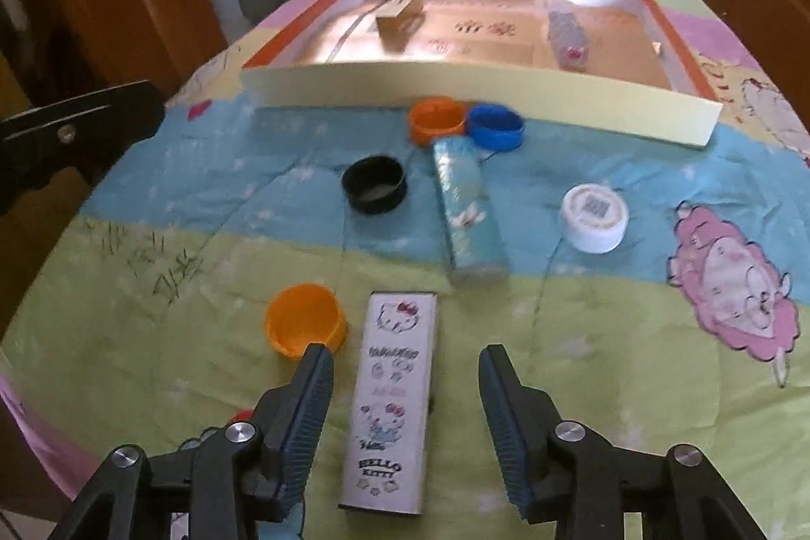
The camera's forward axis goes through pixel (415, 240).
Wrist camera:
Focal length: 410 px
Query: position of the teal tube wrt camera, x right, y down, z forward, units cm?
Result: (2.4, -1.5, 16.4)
